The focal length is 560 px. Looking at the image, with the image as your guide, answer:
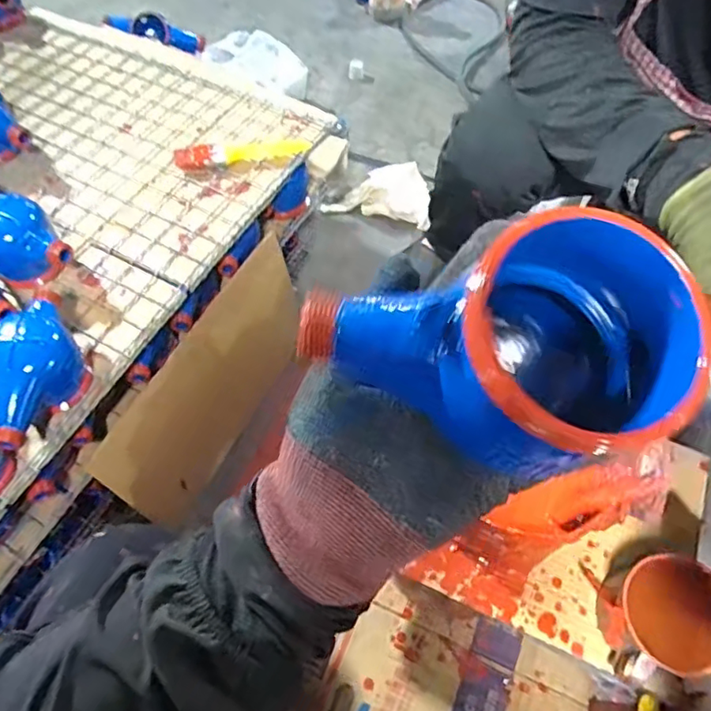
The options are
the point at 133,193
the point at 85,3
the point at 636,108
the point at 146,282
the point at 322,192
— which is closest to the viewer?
the point at 636,108

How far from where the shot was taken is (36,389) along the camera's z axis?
52.5 cm

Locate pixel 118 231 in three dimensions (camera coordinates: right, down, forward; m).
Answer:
(-0.292, -0.153, 0.691)

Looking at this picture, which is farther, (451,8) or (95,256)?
(451,8)

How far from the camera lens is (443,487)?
0.770 ft

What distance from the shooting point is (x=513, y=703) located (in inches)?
27.30

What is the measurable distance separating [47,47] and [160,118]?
254 mm

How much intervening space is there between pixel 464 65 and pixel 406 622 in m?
1.231

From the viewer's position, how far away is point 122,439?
0.632 meters

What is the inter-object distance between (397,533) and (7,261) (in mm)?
561

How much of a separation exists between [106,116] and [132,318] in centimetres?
35.7

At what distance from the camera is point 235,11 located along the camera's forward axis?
151.0cm

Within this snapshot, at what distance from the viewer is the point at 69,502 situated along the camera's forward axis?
62.4cm

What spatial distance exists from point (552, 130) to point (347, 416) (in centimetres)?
42.5

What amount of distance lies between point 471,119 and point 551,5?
12.2cm

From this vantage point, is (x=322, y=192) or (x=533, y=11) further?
(x=322, y=192)

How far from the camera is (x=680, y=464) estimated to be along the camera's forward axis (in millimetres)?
622

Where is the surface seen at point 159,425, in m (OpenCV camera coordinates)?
(-0.235, 0.084, 0.671)

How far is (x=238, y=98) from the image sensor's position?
2.692 feet

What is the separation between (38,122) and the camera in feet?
2.560

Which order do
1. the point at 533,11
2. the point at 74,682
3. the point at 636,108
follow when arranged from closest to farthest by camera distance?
1. the point at 74,682
2. the point at 636,108
3. the point at 533,11

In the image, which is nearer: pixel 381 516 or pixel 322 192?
pixel 381 516

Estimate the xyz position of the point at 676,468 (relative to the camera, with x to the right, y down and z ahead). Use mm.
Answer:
(357, 125, 622)
